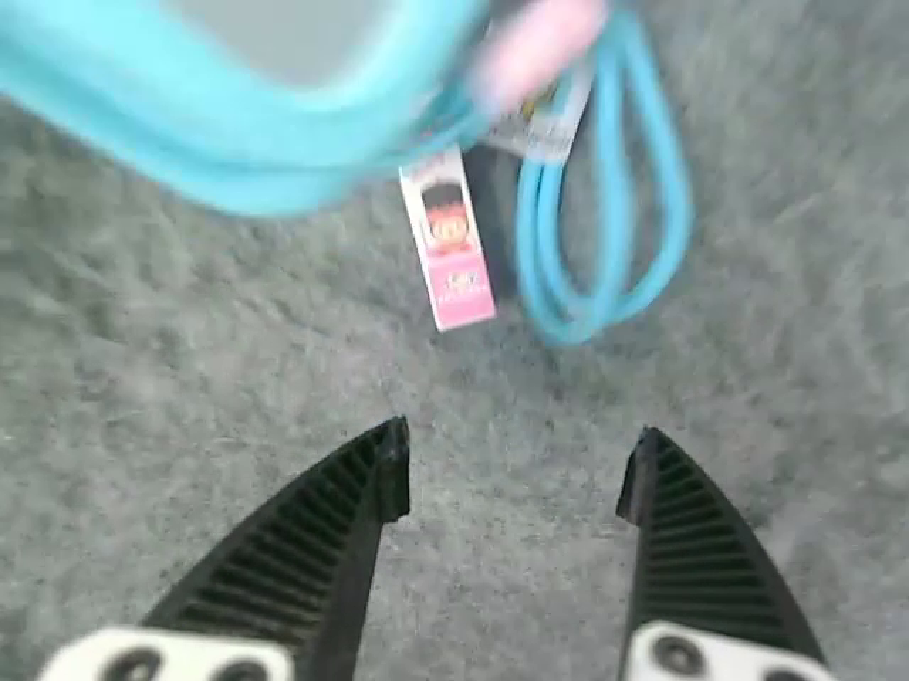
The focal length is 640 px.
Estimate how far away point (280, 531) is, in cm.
9.7
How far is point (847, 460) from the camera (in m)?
0.20
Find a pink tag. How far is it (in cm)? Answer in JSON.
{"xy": [433, 183], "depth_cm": 16.3}
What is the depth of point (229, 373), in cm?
18.4
